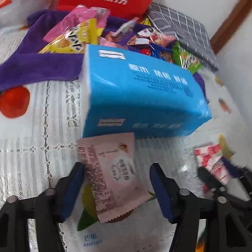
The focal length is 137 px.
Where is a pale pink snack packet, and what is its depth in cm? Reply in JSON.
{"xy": [113, 176], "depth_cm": 11.1}
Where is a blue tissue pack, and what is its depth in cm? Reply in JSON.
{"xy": [142, 96], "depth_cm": 10.5}
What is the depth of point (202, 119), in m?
0.140
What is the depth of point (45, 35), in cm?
17.6
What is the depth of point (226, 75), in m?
0.476
